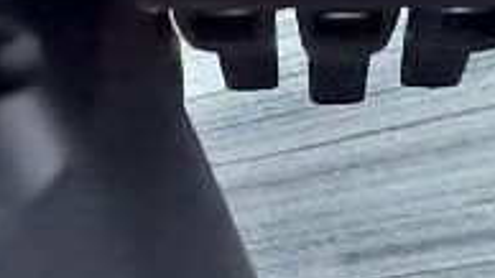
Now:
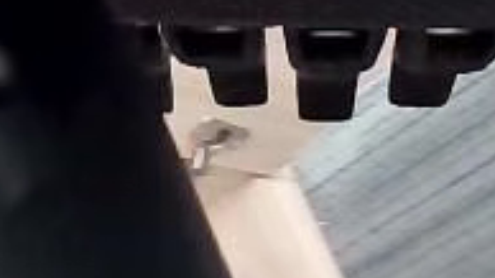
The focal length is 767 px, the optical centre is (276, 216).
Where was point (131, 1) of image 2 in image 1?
on the gripper
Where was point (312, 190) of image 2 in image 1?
hidden
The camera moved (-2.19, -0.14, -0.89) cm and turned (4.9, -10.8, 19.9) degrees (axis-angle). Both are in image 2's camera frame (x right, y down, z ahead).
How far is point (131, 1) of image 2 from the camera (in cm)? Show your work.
In image 1: it moves with the camera, so can't triangulate
Estimated depth ~ 6.8 cm
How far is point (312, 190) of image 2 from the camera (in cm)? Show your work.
In image 1: hidden, so can't triangulate
Estimated depth ~ 71.0 cm
